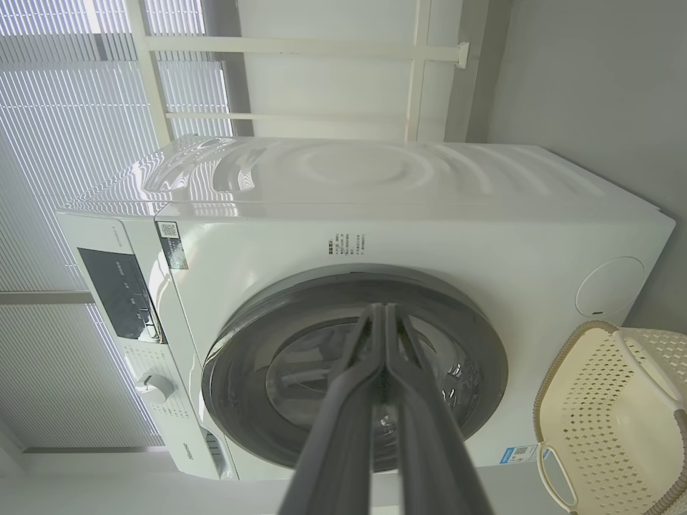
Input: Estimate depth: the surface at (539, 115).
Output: 0.869m
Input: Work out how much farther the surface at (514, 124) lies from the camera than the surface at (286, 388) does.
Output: 0.394m
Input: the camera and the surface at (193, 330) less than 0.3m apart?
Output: no
